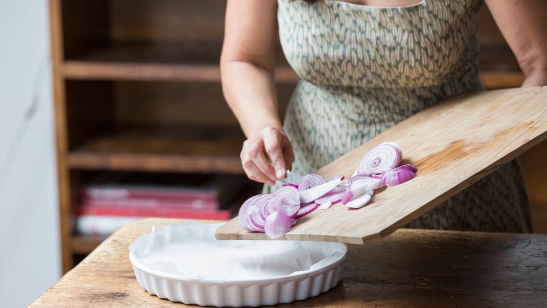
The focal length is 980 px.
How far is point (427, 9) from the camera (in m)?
1.331
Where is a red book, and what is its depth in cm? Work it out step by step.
Pixel: (156, 213)
Endpoints: (80, 211), (231, 215)
Size in the image = √((231 − 80)² + (215 − 211)²) = 151 px
Actual size ≈ 29.8 cm
Distance from the camera = focal length × actual size ÷ size in the image = 980 × 29.8 ÷ 151 = 193.4 cm
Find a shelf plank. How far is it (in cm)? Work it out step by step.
Pixel: (158, 63)
Endpoints: (64, 61), (288, 64)
Size in the image = √((288 − 64)² + (64 − 61)²) = 224 px
Actual size ≈ 42.9 cm
Distance from the camera = focal length × actual size ÷ size in the image = 980 × 42.9 ÷ 224 = 187.7 cm
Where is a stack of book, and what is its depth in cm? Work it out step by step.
Pixel: (153, 203)
Endpoints: (79, 210), (240, 190)
Size in the image = √((240 − 79)² + (210 − 190)²) = 162 px
Actual size ≈ 32.2 cm
Distance from the camera = focal length × actual size ÷ size in the image = 980 × 32.2 ÷ 162 = 194.8 cm
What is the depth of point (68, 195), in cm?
196.1
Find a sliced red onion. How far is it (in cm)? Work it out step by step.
Pixel: (380, 159)
Endpoints: (358, 171), (400, 150)
Size in the image = √((400 − 358)² + (171 − 150)²) = 47 px
Actual size ≈ 5.8 cm
Distance from the camera = focal length × actual size ÷ size in the image = 980 × 5.8 ÷ 47 = 120.9 cm
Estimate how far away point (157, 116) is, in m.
2.113
